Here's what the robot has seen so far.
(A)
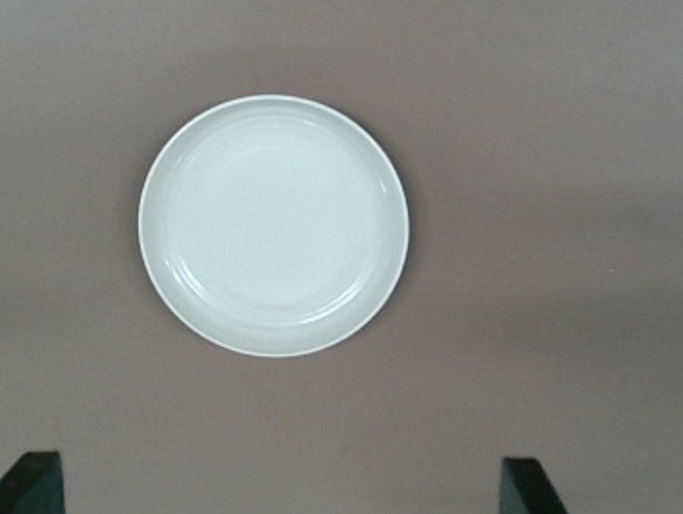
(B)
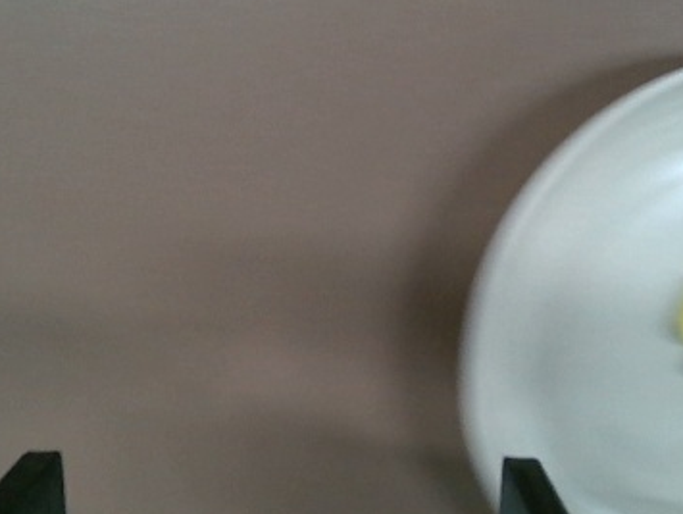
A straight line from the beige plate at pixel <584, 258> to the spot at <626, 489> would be 0.09 m long.
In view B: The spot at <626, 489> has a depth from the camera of 0.27 m.
